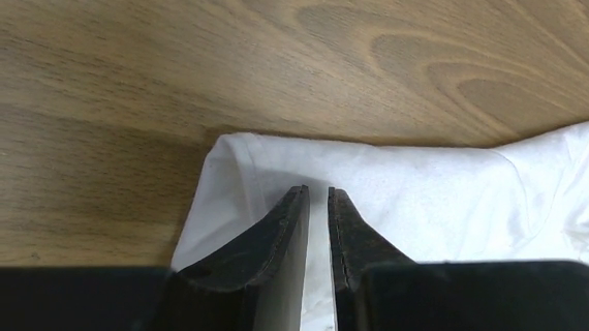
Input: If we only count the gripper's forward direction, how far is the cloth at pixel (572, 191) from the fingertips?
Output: Approx. 5.5 centimetres
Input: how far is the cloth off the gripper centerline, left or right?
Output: 15.5 centimetres right
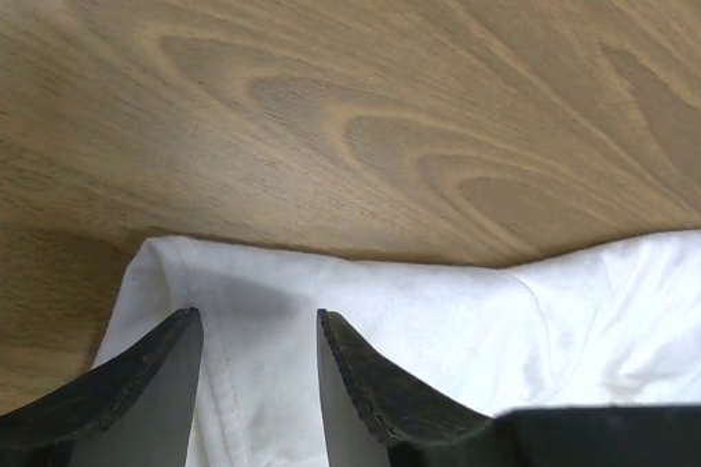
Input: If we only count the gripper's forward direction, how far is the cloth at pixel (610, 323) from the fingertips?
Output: Approx. 5.3 centimetres
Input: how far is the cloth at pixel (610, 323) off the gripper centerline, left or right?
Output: 16.1 centimetres right
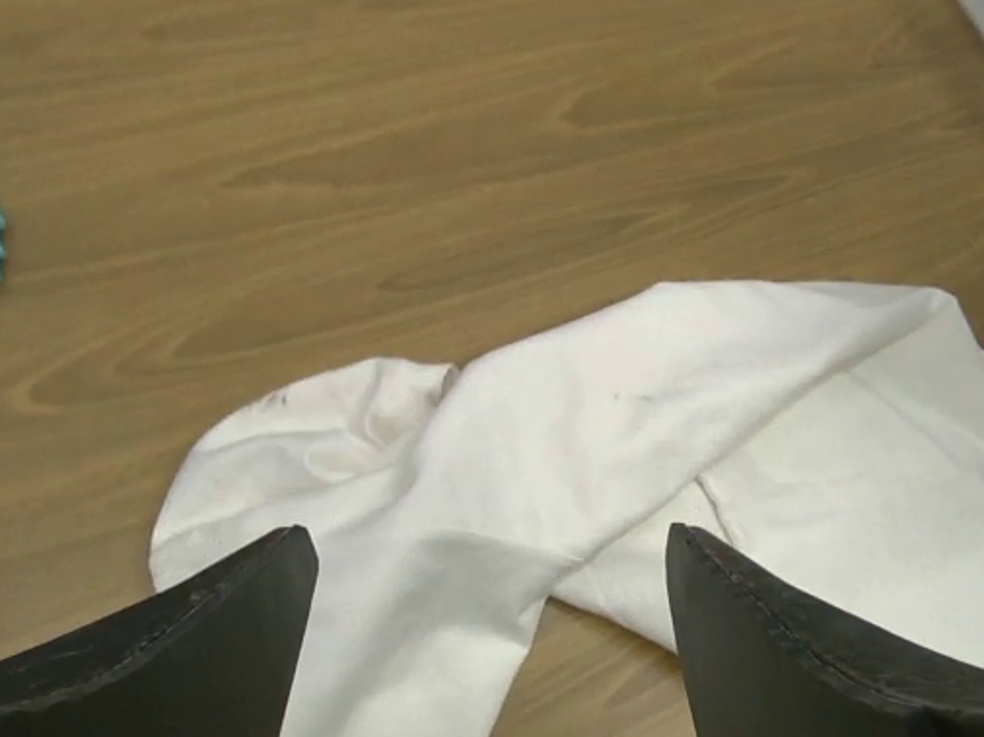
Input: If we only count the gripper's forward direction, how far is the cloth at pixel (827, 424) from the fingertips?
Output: Approx. 16.6 centimetres
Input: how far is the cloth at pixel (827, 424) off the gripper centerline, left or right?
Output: 15.9 centimetres right
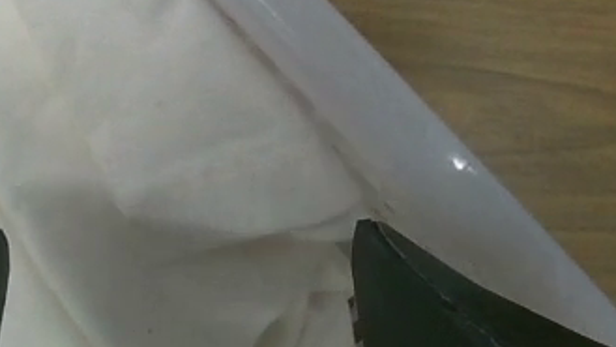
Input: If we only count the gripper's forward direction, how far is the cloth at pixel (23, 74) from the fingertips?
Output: Approx. 4.0 centimetres
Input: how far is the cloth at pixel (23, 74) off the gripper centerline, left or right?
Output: 3.6 centimetres left
